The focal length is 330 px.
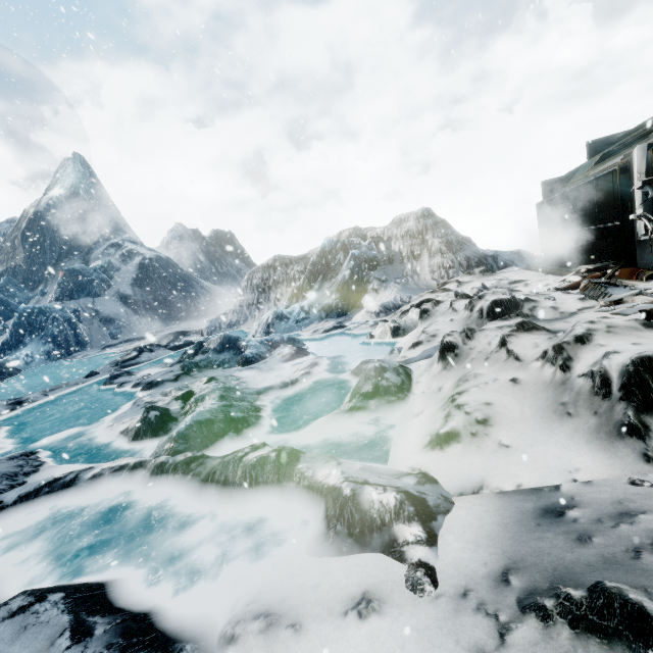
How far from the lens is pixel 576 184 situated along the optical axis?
1074cm

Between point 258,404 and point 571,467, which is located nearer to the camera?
point 571,467

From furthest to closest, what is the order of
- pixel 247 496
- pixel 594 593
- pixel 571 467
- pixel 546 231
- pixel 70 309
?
pixel 70 309 → pixel 546 231 → pixel 247 496 → pixel 571 467 → pixel 594 593

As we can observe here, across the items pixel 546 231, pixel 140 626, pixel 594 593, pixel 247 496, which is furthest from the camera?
pixel 546 231

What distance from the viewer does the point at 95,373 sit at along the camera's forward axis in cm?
1661

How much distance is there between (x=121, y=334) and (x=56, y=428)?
30.5m

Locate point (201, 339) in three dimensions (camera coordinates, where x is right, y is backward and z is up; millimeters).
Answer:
(-5545, -14484, -566)

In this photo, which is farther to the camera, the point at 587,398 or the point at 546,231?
the point at 546,231

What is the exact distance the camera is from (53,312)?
35.2m

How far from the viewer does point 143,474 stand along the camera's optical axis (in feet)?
18.2

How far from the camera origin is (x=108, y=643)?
8.27ft

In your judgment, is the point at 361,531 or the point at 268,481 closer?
the point at 361,531

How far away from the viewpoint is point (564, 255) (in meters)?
12.7

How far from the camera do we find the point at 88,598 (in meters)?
3.08

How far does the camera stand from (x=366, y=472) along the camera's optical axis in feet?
13.8

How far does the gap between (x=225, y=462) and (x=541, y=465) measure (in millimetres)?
4125

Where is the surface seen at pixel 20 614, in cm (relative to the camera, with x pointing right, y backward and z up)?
(-265, -283, -250)

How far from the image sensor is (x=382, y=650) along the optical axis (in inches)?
84.8

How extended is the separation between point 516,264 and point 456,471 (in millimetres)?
19142

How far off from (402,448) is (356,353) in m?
6.96

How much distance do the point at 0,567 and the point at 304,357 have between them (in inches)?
324

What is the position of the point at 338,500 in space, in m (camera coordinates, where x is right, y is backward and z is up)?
(0.13, -3.60, -1.92)

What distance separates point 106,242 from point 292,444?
2322 inches
